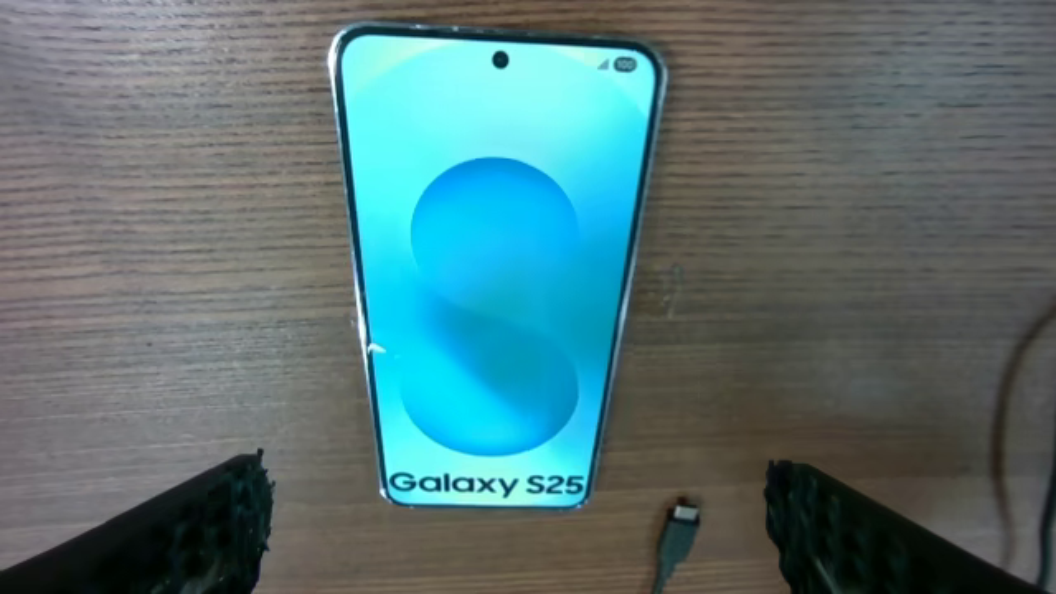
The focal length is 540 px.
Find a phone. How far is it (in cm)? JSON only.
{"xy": [497, 121], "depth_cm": 11.9}
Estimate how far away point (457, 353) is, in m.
0.15
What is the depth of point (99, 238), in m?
0.14
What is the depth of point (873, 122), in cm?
13.3
